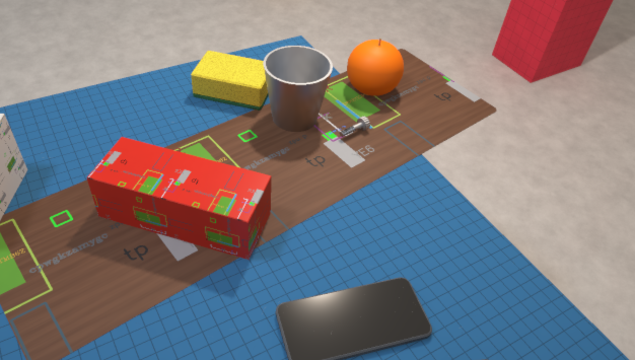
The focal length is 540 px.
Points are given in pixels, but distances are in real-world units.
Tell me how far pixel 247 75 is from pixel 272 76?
0.091m

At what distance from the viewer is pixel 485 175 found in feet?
5.458

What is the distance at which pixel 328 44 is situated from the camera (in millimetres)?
2123

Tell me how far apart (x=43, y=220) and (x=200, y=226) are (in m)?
0.186

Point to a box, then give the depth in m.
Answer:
(182, 196), 0.561 m

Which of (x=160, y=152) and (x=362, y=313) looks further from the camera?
(x=160, y=152)

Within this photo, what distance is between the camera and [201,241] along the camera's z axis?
1.936ft

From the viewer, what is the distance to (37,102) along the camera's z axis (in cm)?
74.6

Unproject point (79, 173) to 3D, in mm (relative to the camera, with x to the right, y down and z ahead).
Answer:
(-290, -7, 659)

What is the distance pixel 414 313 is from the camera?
550 millimetres

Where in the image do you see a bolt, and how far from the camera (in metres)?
(360, 125), 0.747 metres

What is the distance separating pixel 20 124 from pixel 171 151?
25.6 cm

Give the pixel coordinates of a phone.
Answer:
(351, 322)

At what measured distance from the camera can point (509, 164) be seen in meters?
1.708

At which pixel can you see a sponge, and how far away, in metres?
[230, 80], 0.749 metres

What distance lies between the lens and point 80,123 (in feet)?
2.373

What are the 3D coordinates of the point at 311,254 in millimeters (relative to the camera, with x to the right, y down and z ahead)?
(-6, 82, 602)

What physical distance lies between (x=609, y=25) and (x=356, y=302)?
7.794ft

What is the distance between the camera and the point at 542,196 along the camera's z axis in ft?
5.319
